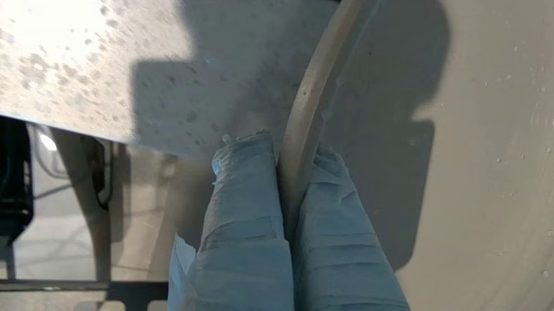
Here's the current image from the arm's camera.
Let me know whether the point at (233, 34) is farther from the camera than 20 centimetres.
yes
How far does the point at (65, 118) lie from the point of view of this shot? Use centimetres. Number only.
24
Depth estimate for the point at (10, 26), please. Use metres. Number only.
0.22
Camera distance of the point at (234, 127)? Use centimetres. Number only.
26
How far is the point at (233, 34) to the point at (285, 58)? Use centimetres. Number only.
3
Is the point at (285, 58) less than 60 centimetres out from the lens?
yes
